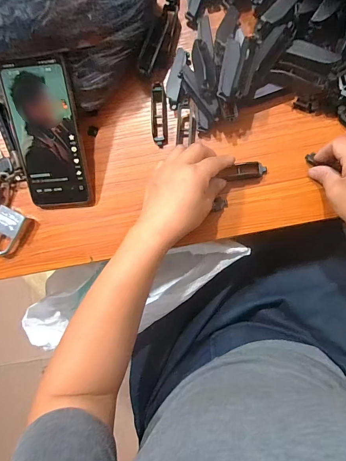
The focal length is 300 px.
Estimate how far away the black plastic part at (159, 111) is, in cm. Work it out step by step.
Edges: (159, 82), (159, 148)
Actual size ≈ 8.3 cm
Size in pixels = 148 - 82 = 66 px
Distance from the camera = focal length × actual size / size in pixels = 300 × 8.3 / 66 = 37.7 cm
